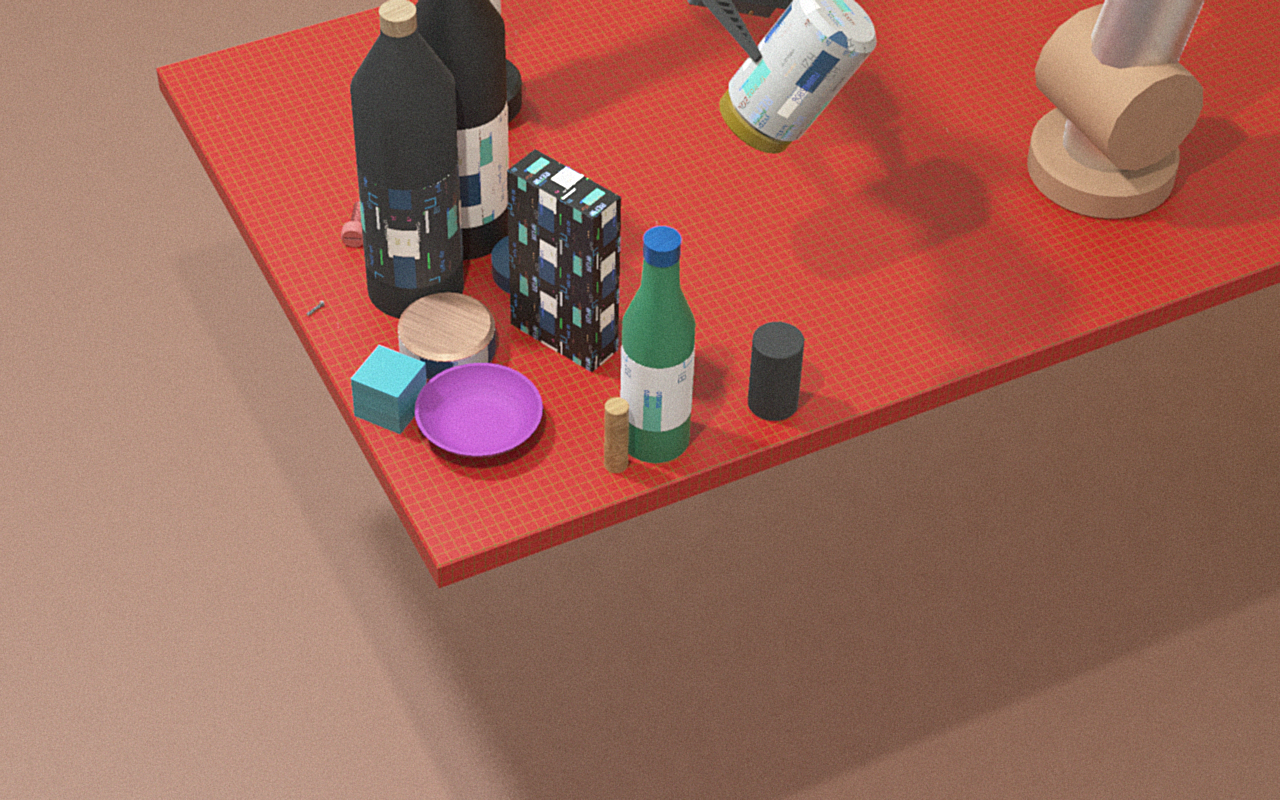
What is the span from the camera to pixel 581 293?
200.5cm

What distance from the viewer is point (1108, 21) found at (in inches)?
83.83

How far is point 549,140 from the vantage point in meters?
2.281

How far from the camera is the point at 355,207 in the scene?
7.166 feet

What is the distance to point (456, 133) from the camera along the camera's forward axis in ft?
6.564

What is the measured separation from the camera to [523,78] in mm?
2346

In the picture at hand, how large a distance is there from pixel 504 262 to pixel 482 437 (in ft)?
0.668

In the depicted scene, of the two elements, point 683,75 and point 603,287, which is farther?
point 683,75

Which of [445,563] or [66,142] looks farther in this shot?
[66,142]

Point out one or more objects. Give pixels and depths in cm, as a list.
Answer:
- can [447,332]: 204.7 cm
- bowl [478,409]: 202.6 cm

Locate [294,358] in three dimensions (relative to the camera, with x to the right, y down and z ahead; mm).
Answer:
(-471, -57, 3200)

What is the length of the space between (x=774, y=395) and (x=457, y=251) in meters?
0.315

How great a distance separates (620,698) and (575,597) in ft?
0.539

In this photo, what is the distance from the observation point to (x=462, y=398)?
6.669 ft

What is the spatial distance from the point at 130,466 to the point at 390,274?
1102 millimetres

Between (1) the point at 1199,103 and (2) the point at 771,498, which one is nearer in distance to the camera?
(1) the point at 1199,103

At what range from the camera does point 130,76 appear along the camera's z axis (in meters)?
3.611

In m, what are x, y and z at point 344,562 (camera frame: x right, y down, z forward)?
(-0.372, 0.205, 2.955)
